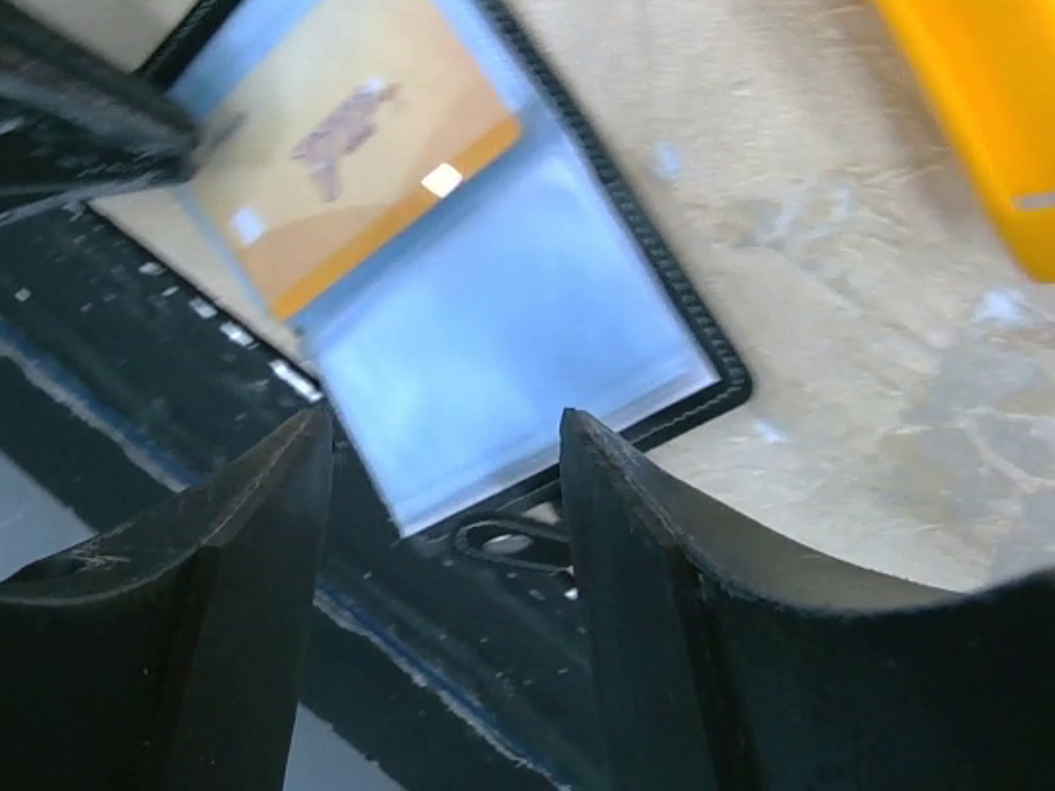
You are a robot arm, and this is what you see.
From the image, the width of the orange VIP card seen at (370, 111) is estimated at 0.054 meters.
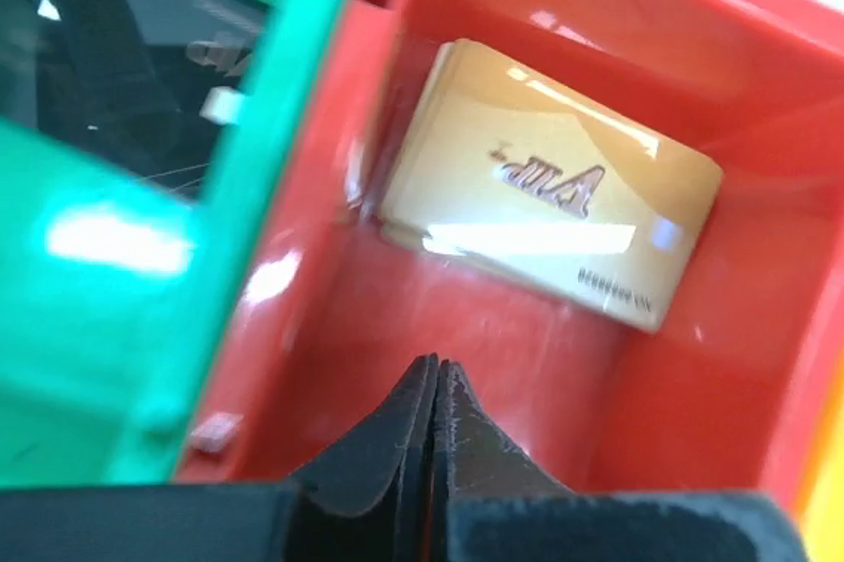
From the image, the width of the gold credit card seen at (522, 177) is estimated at 0.055 meters.
